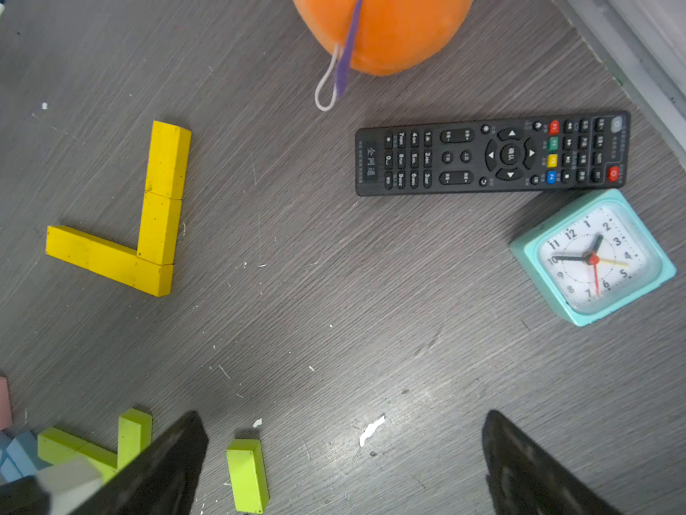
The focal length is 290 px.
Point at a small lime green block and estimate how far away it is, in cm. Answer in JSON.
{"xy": [246, 465], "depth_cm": 27.7}
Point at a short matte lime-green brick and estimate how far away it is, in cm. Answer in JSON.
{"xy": [58, 446], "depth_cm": 34.8}
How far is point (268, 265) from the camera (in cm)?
26.7
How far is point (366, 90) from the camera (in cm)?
22.9
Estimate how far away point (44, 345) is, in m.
0.36
